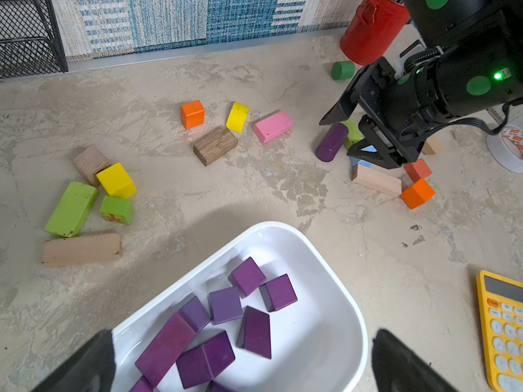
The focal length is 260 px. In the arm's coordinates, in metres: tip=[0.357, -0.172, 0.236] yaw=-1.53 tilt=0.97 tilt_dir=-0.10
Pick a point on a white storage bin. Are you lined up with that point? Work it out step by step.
White storage bin: pixel (325, 330)
Where the gripper would land, going straight down: (207, 341)
Error right in the image ~ 0.139 m
Error up in the image ~ 0.010 m
Image right, in the arm's axes = (cos(yaw), sin(yaw)) = (cos(-1.53), sin(-1.53)) = (0.041, -0.999)
Image up, in the arm's axes = (-sin(yaw), cos(yaw)) = (0.999, 0.041)
Move = error right * image right + error up * image up = 0.139 * (0.041, -0.999) + 0.010 * (0.999, 0.041) = (0.016, -0.138) m
Target = tip + move = (0.357, -0.172) + (0.016, -0.138) = (0.373, -0.310) m
Distance to move = sqrt(0.016**2 + (-0.138)**2) = 0.139 m
Lined up (within 0.02 m)? 0.139 >= 0.02, so no
